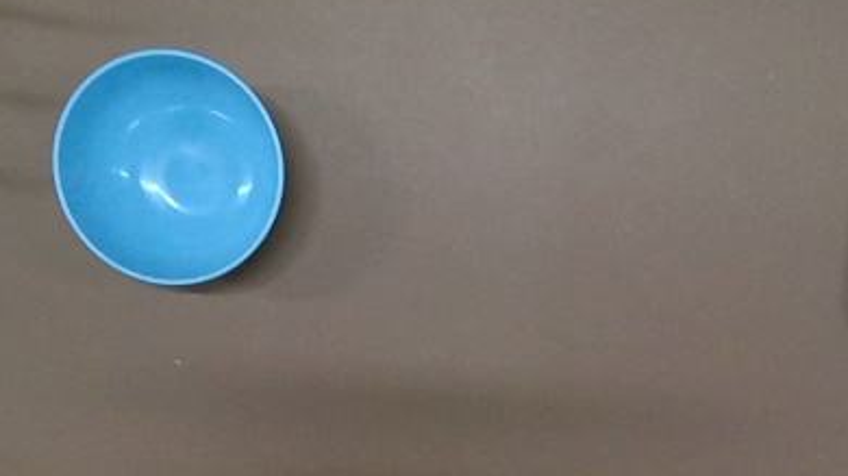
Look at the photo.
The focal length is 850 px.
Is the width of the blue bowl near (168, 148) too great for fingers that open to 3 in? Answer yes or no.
Yes.

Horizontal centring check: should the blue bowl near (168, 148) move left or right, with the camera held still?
Right.

